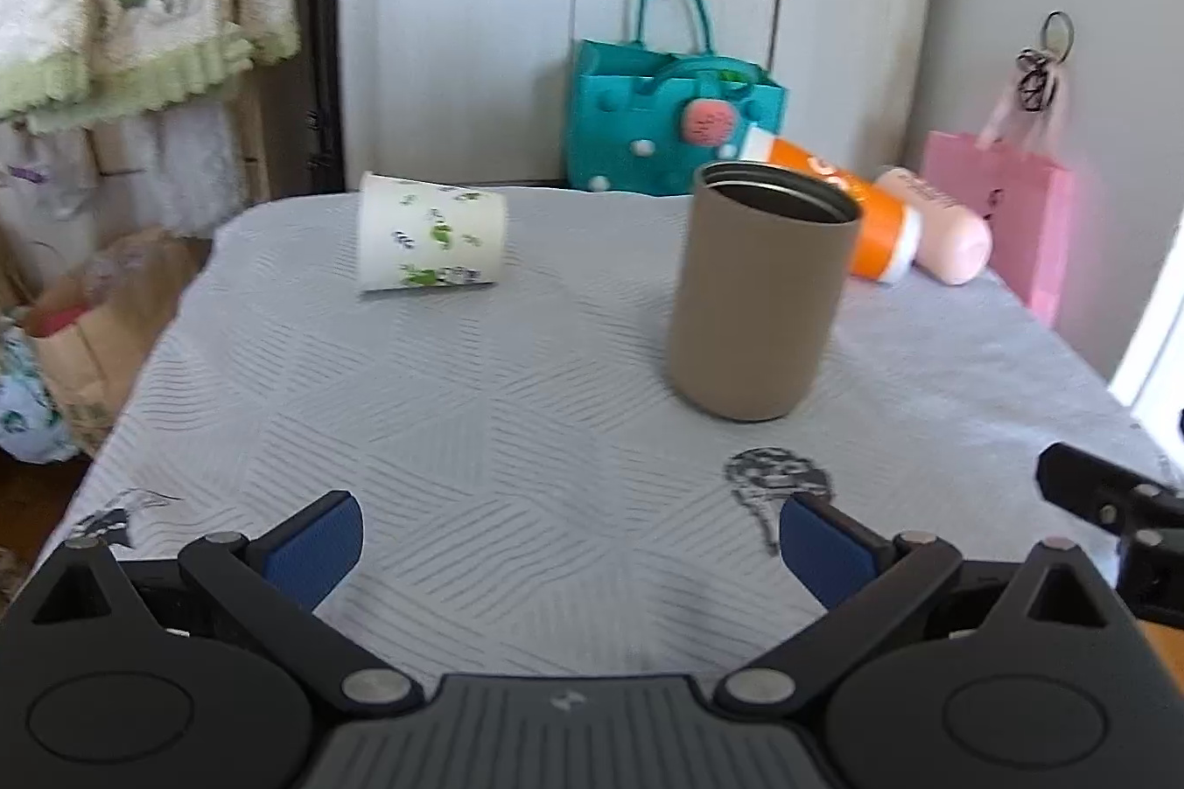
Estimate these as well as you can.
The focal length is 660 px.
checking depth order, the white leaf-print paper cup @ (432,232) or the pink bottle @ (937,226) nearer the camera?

the white leaf-print paper cup

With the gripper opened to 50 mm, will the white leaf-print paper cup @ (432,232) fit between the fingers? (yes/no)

no

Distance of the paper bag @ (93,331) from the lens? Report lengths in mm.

740 mm

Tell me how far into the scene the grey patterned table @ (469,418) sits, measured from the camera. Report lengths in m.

0.283 m

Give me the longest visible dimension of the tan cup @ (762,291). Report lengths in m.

0.117 m

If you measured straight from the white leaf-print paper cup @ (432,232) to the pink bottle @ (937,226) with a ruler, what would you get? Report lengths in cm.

35.8 cm

